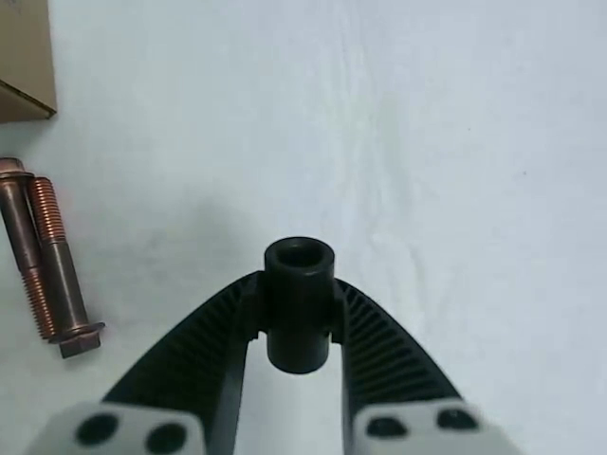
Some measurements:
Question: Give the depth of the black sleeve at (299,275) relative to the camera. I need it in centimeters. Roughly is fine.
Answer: ~12cm.

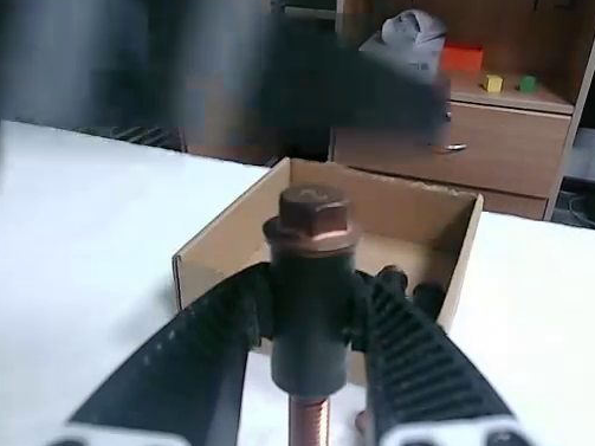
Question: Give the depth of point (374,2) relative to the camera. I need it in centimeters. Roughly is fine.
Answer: ~134cm.

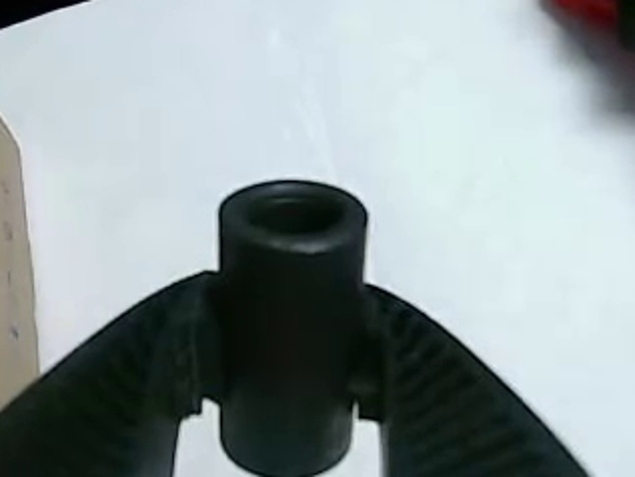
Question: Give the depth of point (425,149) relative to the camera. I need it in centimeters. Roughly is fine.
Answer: ~38cm.

